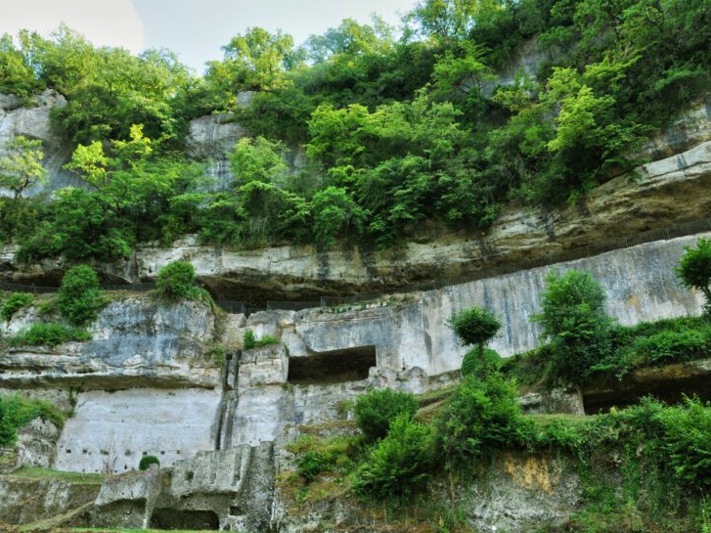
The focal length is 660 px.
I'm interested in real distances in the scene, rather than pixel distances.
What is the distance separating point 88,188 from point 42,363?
12354 mm

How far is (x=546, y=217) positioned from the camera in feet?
83.5

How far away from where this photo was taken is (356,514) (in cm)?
1435

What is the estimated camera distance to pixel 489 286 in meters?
24.2

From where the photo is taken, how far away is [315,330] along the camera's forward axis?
84.4ft

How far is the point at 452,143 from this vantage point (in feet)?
92.3

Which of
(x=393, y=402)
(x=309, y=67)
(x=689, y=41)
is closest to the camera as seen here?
(x=393, y=402)

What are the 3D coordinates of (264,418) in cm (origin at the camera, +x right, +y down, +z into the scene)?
(-319, 532, 2303)

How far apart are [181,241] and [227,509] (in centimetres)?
1554

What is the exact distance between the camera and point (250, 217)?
28.4 metres

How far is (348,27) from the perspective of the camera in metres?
38.9

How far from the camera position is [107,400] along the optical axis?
23946 millimetres

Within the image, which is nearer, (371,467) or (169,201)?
(371,467)

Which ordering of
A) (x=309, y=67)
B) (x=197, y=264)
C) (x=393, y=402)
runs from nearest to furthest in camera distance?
(x=393, y=402)
(x=197, y=264)
(x=309, y=67)

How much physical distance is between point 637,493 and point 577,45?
76.3ft

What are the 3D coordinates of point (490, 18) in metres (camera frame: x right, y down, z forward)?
(6.84, -12.59, 33.26)

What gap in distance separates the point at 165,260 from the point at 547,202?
16.2m

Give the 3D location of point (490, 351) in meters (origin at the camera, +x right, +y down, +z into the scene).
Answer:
(4.12, 2.59, 20.00)

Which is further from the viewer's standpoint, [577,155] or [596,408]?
[577,155]

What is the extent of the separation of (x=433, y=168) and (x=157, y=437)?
49.4 feet

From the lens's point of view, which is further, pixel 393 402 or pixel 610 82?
pixel 610 82

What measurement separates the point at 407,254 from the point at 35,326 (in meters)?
14.7

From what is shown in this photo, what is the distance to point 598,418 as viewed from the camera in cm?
1346
